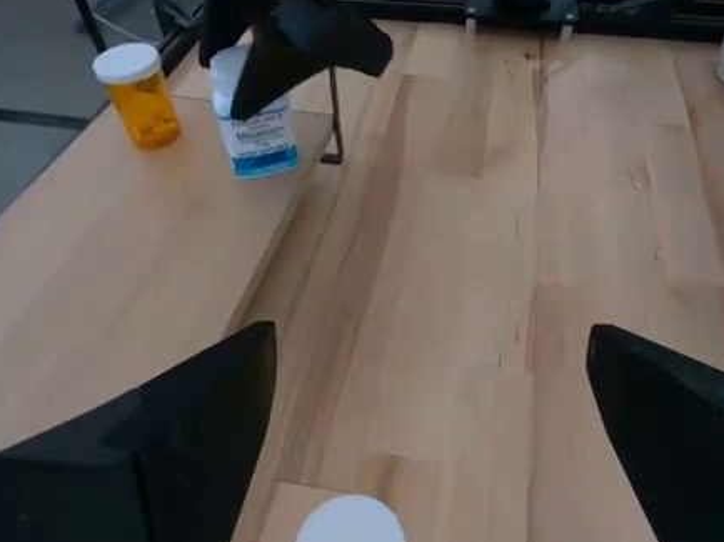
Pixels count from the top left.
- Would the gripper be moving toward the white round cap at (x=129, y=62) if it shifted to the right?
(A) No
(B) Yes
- (A)
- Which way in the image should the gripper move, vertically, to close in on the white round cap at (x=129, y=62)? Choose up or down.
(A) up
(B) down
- (A)
